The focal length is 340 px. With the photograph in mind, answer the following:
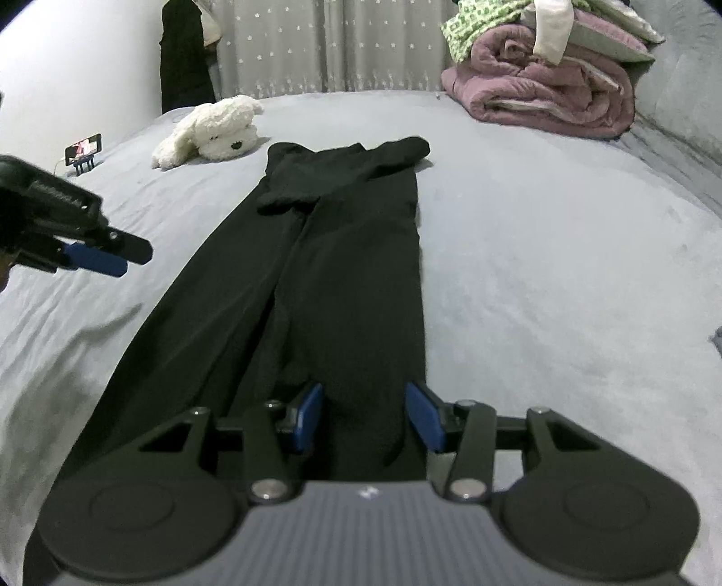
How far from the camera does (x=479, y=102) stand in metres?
0.726

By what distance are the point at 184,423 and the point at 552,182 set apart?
0.523 m

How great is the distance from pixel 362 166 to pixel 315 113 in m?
0.570

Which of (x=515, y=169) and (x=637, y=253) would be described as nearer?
(x=637, y=253)

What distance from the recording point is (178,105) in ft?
6.324

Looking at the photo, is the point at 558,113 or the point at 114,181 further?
the point at 558,113

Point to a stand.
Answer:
[84, 164]

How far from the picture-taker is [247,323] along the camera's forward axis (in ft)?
0.697

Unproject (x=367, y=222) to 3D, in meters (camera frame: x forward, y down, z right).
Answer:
(0.280, -0.075, 0.000)

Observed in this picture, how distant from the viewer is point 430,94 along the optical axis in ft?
3.800

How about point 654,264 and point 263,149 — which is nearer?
point 654,264

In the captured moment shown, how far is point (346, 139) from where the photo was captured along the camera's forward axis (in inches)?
22.74

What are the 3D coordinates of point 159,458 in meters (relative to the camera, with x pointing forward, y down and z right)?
(0.059, 0.033, -0.046)

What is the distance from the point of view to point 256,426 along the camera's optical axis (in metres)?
0.082

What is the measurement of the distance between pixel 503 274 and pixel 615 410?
0.461 feet

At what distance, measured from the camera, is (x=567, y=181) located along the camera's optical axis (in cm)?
42.8

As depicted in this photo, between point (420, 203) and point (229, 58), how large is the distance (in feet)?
8.782

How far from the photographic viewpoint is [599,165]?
0.507 meters
